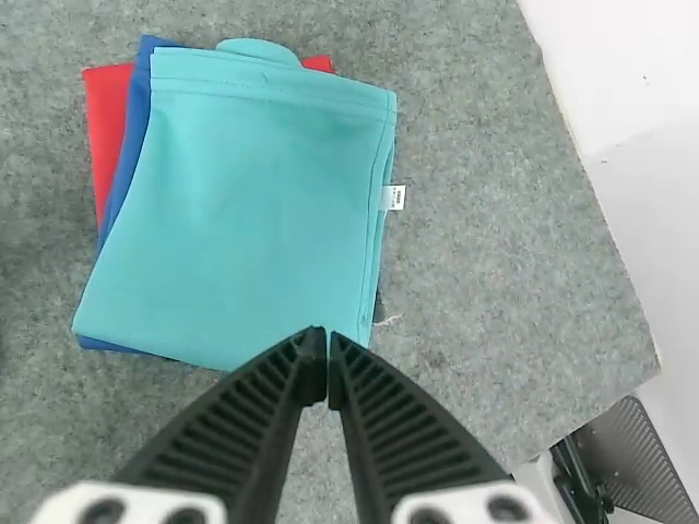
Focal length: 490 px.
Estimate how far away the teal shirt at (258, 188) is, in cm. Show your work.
Physical span: about 16.5 cm
Opposite edges: (211, 367), (294, 57)
Span in the image = sqrt((294 - 211)^2 + (367 - 57)^2) = 321 px
Distance = focal length * physical span / span in the image = 490 * 16.5 / 321 = 25.2 cm
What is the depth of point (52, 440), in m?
0.276
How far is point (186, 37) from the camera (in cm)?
32.5
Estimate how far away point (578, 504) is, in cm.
109.0
